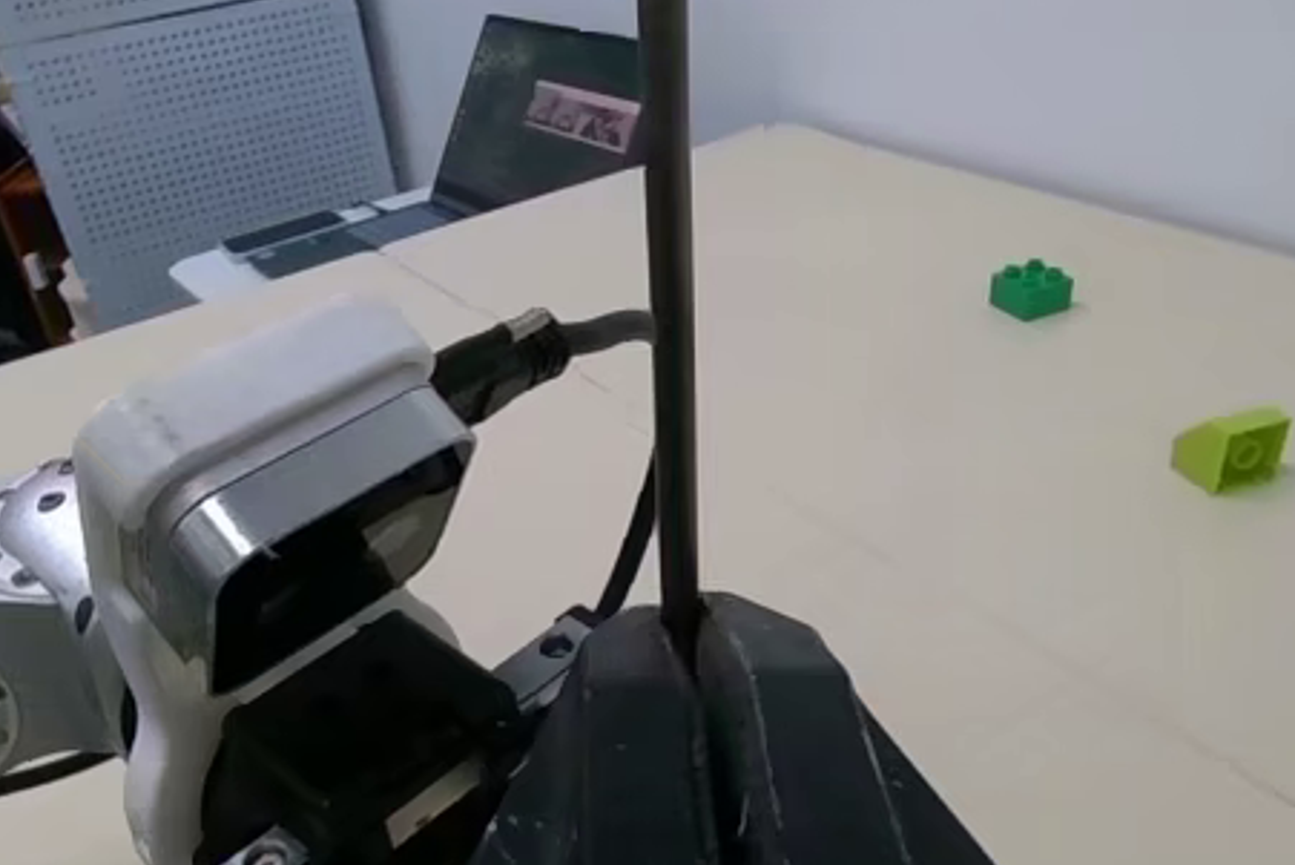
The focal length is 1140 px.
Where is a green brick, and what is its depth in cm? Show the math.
Pixel: (1029, 291)
Endpoints: (992, 290), (1072, 290)
Size in the image = 1072 - 992 = 80 px
Real size ~ 4.0 cm
Distance = focal length * real size / size in the image = 1140 * 4.0 / 80 = 57.0 cm
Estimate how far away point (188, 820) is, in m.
0.178
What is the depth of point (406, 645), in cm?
18.2
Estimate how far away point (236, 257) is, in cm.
115.9
